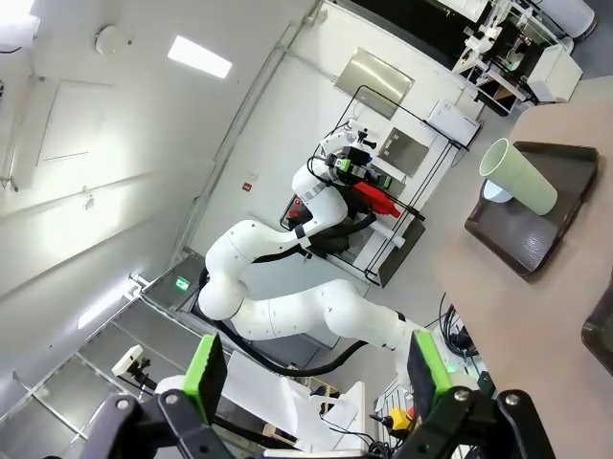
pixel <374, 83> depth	3.88m
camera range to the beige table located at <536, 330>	0.47m
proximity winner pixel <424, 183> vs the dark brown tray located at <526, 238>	the dark brown tray located at <526, 238>
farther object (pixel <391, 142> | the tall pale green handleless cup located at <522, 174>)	pixel <391, 142>
